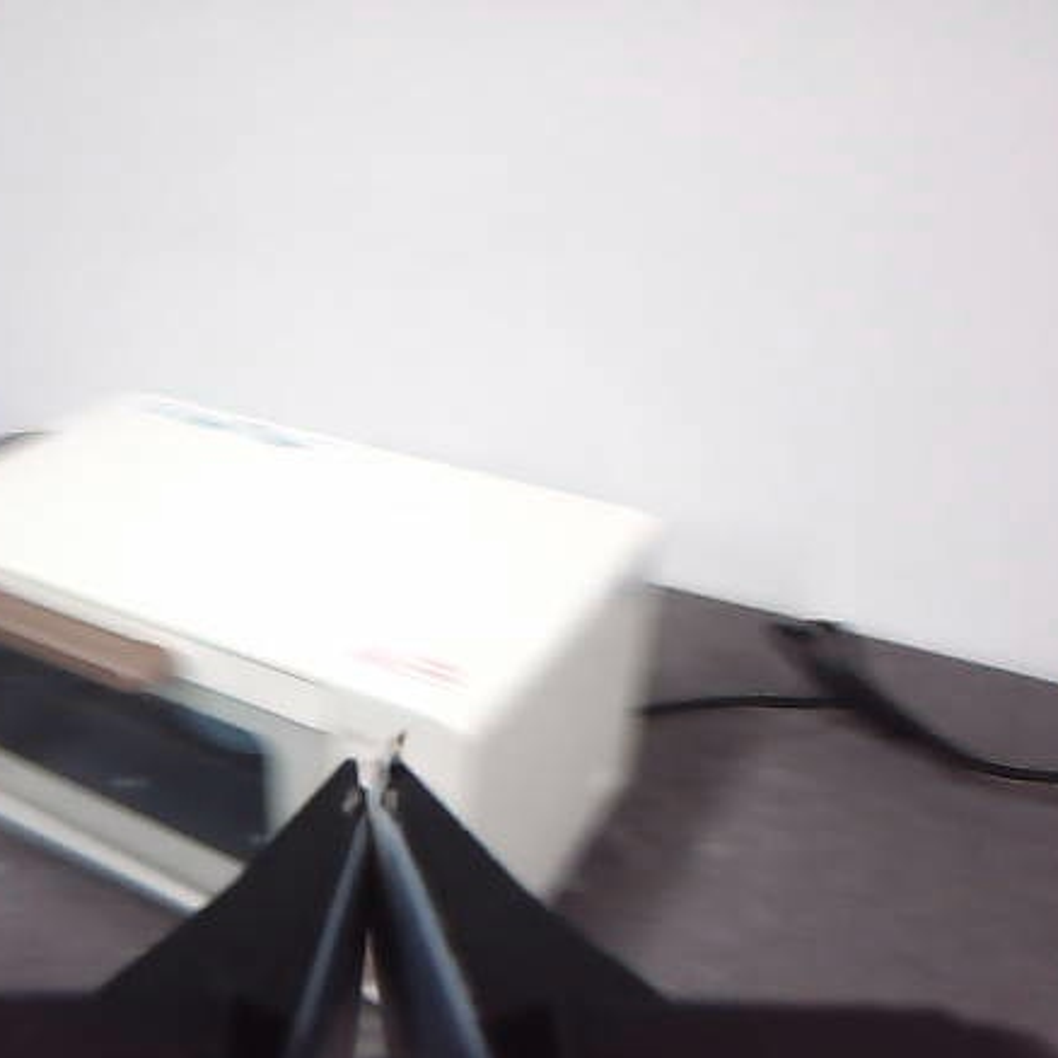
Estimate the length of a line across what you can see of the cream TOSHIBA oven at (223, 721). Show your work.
Real size ≈ 26.3 cm
Edges: (181, 901), (292, 431)
Size in the image = √((292 - 181)² + (901 - 431)²) = 483 px
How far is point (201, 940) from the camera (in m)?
0.087
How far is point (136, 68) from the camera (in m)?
0.847
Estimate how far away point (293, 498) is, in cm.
55.7
